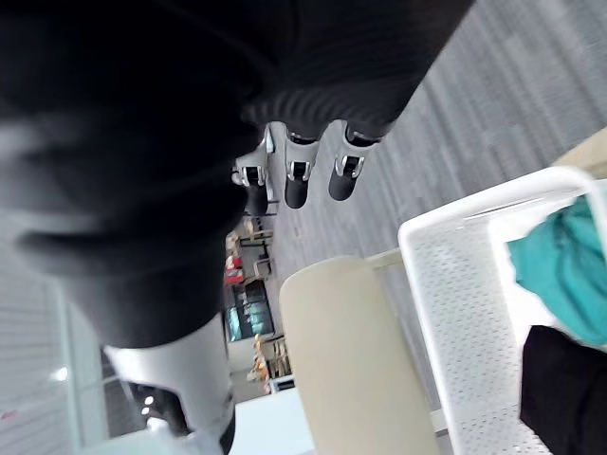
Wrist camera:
Say which is nearer to the lens: pixel (x=493, y=305) or pixel (x=373, y=128).
(A) pixel (x=493, y=305) (B) pixel (x=373, y=128)
(B) pixel (x=373, y=128)
Need the farther of pixel (x=441, y=330) and pixel (x=540, y=65) from the camera.
(A) pixel (x=540, y=65) (B) pixel (x=441, y=330)
(A) pixel (x=540, y=65)
Tell me how far into the scene pixel (x=40, y=104) sits, measured from the camera.
(A) 36 millimeters (B) 24 millimeters
(A) 36 millimeters
I need to know: is pixel (x=450, y=97) nearer the camera than pixel (x=299, y=171) is?
(A) No (B) Yes
(A) No
